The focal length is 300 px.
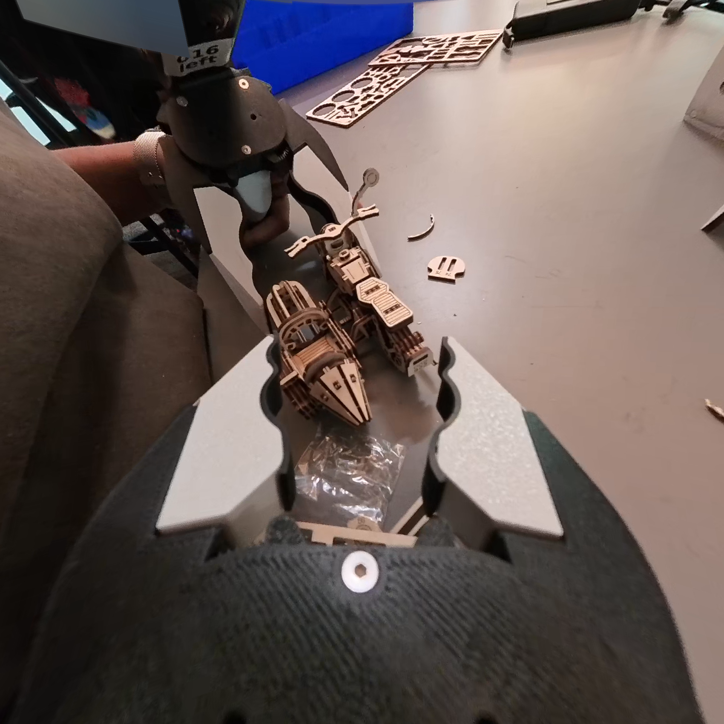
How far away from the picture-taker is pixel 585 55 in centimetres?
32.9

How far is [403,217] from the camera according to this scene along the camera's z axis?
0.27 meters

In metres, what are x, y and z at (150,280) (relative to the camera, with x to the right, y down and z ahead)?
(-0.161, -0.062, 0.232)

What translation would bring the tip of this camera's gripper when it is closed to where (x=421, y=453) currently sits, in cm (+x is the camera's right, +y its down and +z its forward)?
(3.3, 6.5, 1.6)

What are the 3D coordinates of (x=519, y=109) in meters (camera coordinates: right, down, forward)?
(0.161, -0.258, 0.311)

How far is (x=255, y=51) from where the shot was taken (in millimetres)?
441

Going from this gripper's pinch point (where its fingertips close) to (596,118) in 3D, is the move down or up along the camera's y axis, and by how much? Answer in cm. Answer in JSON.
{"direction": "up", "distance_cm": 20.6}

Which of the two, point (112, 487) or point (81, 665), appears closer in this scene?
point (81, 665)

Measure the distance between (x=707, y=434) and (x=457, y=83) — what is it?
0.44 metres

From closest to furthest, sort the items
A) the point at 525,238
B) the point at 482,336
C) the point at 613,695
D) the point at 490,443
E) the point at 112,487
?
the point at 613,695 < the point at 490,443 < the point at 112,487 < the point at 482,336 < the point at 525,238

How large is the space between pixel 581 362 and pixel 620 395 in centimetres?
2.4

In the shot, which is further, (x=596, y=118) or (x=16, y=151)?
(x=596, y=118)

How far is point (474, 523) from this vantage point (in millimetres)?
66

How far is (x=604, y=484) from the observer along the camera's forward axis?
14.3 cm

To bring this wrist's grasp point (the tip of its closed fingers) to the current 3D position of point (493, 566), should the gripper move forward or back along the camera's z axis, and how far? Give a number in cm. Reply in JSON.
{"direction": "back", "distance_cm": 10.2}

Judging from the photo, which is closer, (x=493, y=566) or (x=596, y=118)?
(x=493, y=566)

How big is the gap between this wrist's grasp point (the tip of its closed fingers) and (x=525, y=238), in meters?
0.16

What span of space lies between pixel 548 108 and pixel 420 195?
0.16 m

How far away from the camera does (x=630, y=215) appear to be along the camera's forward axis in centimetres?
21.4

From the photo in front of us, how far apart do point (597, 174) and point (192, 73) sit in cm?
29.5

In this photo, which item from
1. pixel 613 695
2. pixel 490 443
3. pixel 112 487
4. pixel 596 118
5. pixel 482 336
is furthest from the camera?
pixel 596 118

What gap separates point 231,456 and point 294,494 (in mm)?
19

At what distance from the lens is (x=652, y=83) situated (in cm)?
28.0

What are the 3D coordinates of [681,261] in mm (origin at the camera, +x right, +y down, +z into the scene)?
(198, -62, 188)

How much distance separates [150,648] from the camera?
0.04m

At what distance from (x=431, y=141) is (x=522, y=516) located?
0.37 meters

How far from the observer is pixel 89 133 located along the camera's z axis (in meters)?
0.69
